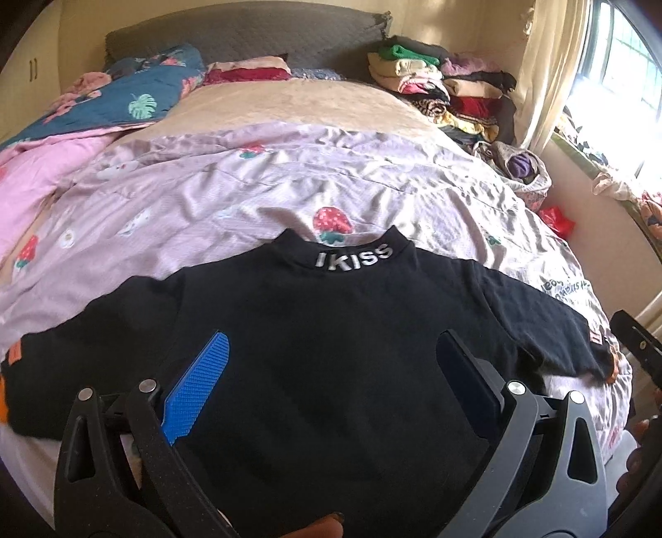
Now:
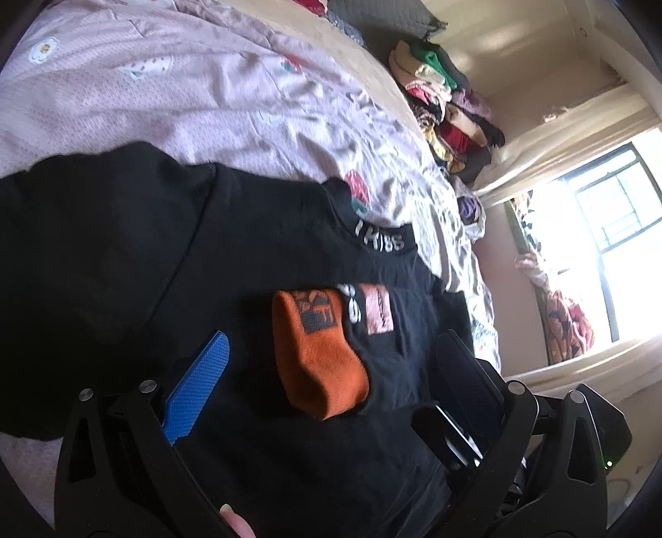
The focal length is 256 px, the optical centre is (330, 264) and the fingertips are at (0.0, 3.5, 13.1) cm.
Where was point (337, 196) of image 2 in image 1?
[289, 244]
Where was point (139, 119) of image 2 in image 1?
[137, 260]
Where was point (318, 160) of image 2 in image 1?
[281, 220]
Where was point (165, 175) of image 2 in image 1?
[152, 290]
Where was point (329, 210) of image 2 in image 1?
[282, 259]
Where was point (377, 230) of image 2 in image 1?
[344, 252]
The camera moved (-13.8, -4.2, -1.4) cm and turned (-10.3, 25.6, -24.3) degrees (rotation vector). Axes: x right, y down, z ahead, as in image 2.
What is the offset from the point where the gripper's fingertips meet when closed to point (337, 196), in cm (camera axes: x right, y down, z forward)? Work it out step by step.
In image 1: (289, 244)
Lens distortion: small
Without the rotation = (289, 244) rotated by (10.3, -25.6, 24.3) degrees = (179, 142)
Disparity in x = 179 - 337 = -158 px
Pixels from centre = 179 - 330 = -151 px
Depth = (focal length * move right - pixels from centre * move ahead) / disparity = (256 * (-13.8) - (-151) * (-1.4)) / (-158) = (-3532.8 - 211.4) / (-158) = -3744.2 / (-158) = 23.7 cm
Right of the camera = (x - centre x) * depth / focal length = (337 - 330) * 23.7 / 256 = 0.6 cm
Down from the camera = (y - centre y) * depth / focal length = (196 - 264) * 23.7 / 256 = -6.3 cm
Offset = (right, down, depth) - fingertips = (0.6, -6.3, 23.7) - (0.0, 3.5, 13.1) = (0.6, -9.8, 10.6) cm
Is that point where the fingertips would close? no
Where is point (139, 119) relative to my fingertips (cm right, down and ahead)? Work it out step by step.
In image 1: (137, 260)
Lens distortion: too large to triangulate
Estimated depth: about 12.5 cm
Right of the camera: about -14.1 cm
Down from the camera: about -10.6 cm
Offset = (right, down, depth) - fingertips = (-14.1, -10.6, 12.5) - (0.0, 3.5, 13.1) = (-14.1, -14.1, -0.6) cm
Is that point where the fingertips would close? no
